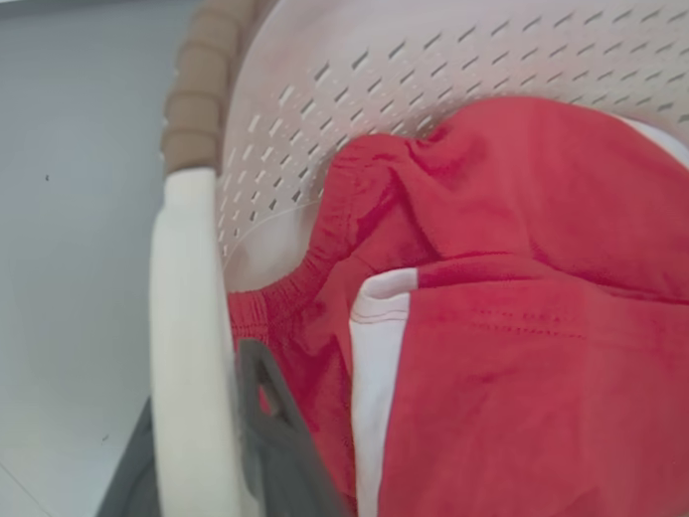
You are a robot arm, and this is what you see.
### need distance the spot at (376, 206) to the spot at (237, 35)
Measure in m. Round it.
0.10

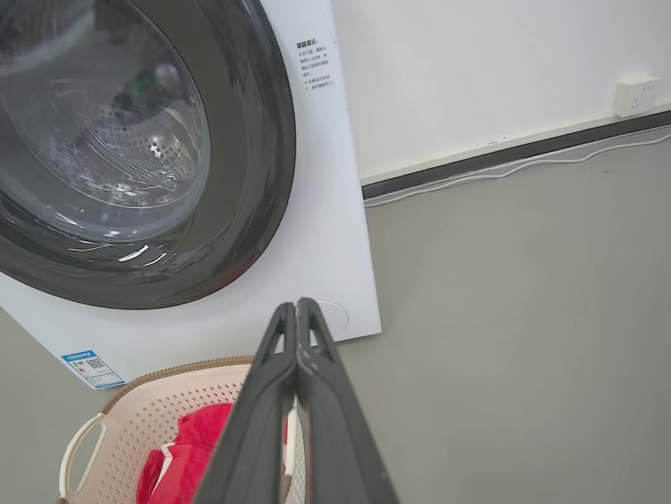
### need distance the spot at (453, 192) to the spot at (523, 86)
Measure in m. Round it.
0.29

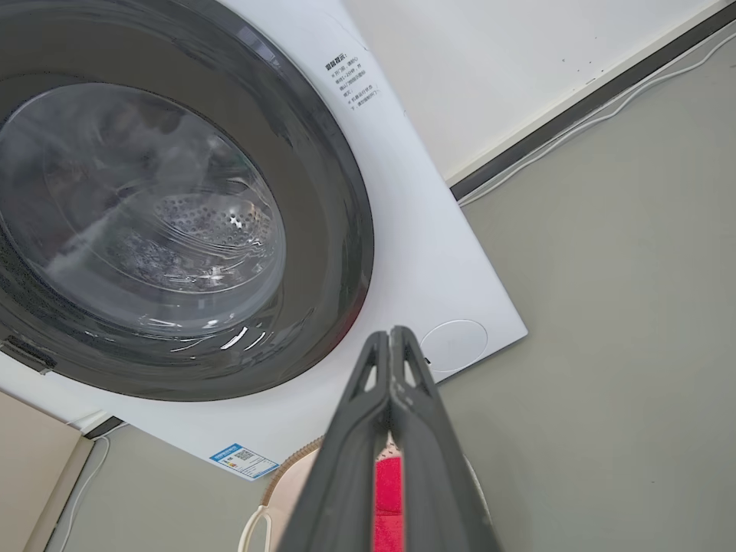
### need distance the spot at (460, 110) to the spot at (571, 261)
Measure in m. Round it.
0.40

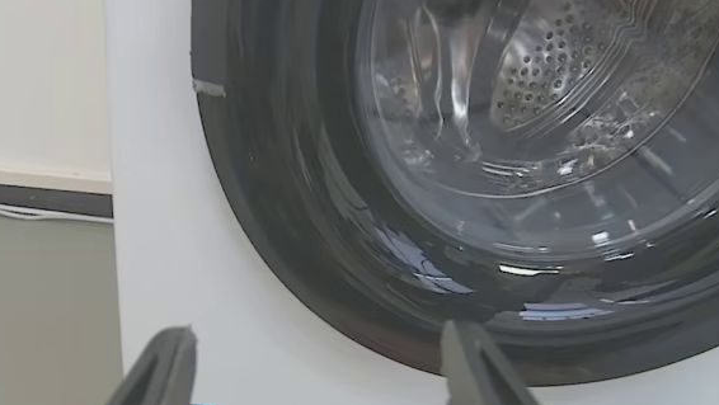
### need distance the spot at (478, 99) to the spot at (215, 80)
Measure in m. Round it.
0.19

